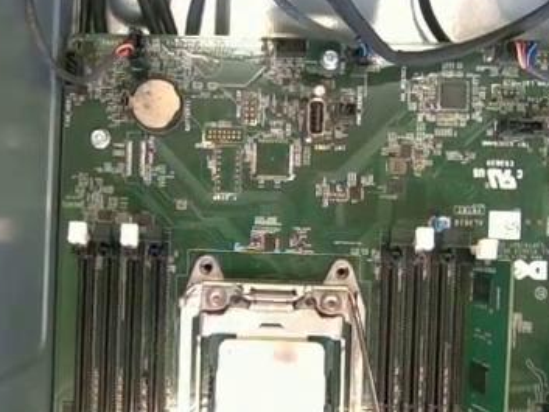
<question>What distance separates point (291, 296) from point (501, 178)? Answer in centimeters. Leave out the unit.</question>
<answer>9.9</answer>
<question>Point (321, 98) to point (212, 101), how far? Answer in centimeters. Leave out the unit.</question>
<answer>4.5</answer>
<question>Checking: how far is point (55, 380) from point (383, 327)? Answer in centimeters. Leave out the unit.</question>
<answer>13.8</answer>
<question>From the camera, how far is point (501, 178)? Answer in centimeters. Leave out the unit.</question>
<answer>25.9</answer>
<question>Tell me how far into the scene point (431, 209) sits, measured from the camera. Answer in centimeters. Leave out the unit.</question>
<answer>25.8</answer>
